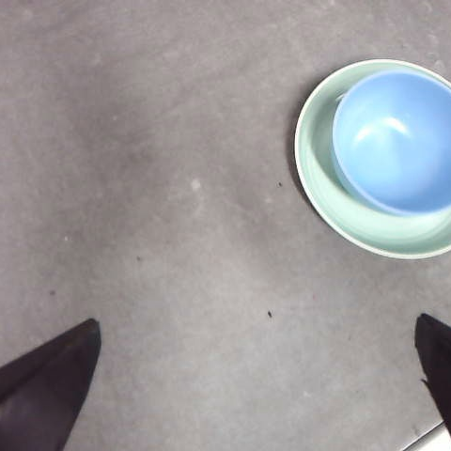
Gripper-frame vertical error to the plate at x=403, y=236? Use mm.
Down by 79 mm
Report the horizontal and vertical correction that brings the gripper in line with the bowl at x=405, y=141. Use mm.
Right by 144 mm and up by 1 mm
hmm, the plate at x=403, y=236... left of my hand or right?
Right
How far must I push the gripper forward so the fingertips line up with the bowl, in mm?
323 mm
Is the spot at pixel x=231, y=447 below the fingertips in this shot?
Yes
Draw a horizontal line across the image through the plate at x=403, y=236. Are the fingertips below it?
Yes
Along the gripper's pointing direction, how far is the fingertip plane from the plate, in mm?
270 mm
